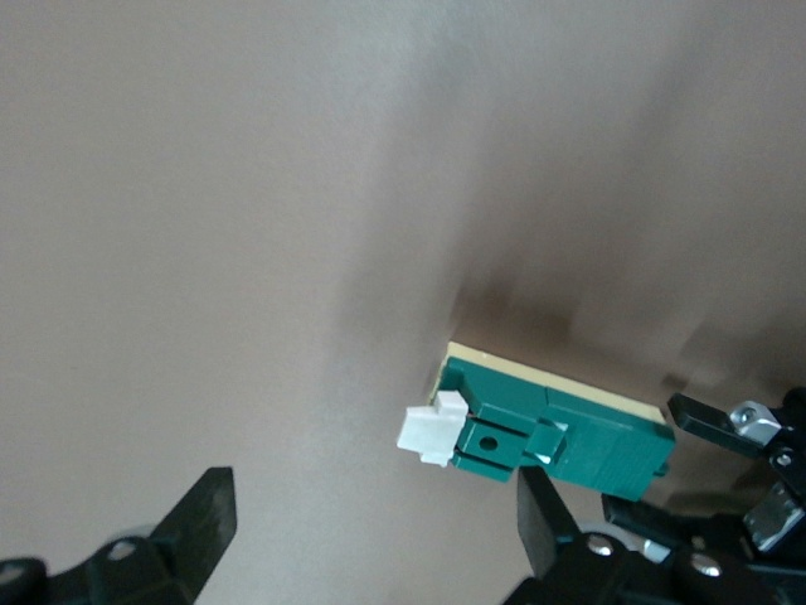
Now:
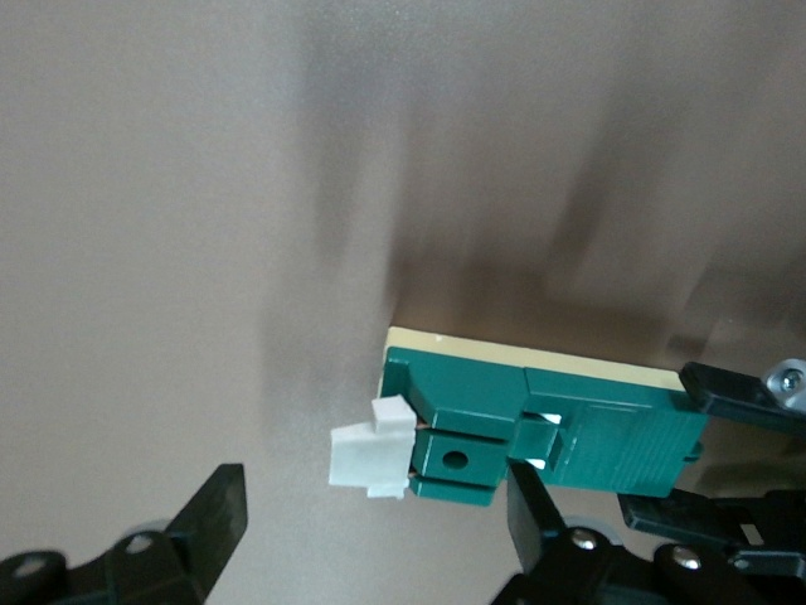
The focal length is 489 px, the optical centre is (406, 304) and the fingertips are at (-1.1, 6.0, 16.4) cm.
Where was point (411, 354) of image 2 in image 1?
[465, 364]
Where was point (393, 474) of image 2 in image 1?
[443, 447]
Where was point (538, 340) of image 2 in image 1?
[558, 368]
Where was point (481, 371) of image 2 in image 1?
[515, 384]
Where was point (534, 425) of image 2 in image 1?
[547, 429]
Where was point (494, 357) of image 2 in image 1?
[525, 375]
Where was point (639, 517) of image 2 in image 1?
[616, 514]
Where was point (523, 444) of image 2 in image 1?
[537, 441]
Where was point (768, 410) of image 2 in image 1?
[729, 434]
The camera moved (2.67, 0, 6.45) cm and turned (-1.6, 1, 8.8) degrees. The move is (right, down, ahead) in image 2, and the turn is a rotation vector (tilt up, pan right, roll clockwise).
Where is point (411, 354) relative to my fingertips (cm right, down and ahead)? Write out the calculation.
Match in image 1: (465, 364)
Lens distortion: small
Without the rotation = (465, 364) rotated by (1.6, -1, -8.8) degrees = (464, 341)
Disparity in x = 464 - 411 = 53 px
Pixels from centre = 464 - 406 = 58 px
Depth = (focal length * move right - pixels from centre * move ahead) / disparity = (489 * 2.67 - 58 * 6.45) / 53 = (1305.63 - 374.1) / 53 = 931.53 / 53 = 17.6 cm
Right of the camera = (x - centre x) * depth / focal length = (411 - 406) * 17.6 / 489 = 0.2 cm
Down from the camera = (y - centre y) * depth / focal length = (354 - 304) * 17.6 / 489 = 1.8 cm
From the fingertips = (right, down, depth) - fingertips = (0.2, 1.8, 17.6) - (-1.1, 6.0, 16.4) = (1.3, -4.2, 1.2) cm
Between the fingers? no
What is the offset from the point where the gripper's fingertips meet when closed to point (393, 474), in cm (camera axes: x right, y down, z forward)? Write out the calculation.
Match in image 1: (443, 447)
Lens distortion: small
Without the rotation = (443, 447) rotated by (1.6, -1, -8.8) degrees = (454, 426)
Disparity in x = 454 - 393 = 61 px
Pixels from centre = 454 - 406 = 48 px
Depth = (focal length * move right - pixels from centre * move ahead) / disparity = (489 * 2.67 - 48 * 6.45) / 61 = (1305.63 - 309.6) / 61 = 996.03 / 61 = 16.3 cm
Right of the camera = (x - centre x) * depth / focal length = (393 - 406) * 16.3 / 489 = -0.4 cm
Down from the camera = (y - centre y) * depth / focal length = (474 - 304) * 16.3 / 489 = 5.7 cm
From the fingertips = (right, down, depth) - fingertips = (-0.4, 5.7, 16.3) - (-1.1, 6.0, 16.4) = (0.7, -0.3, -0.1) cm
Between the fingers? yes
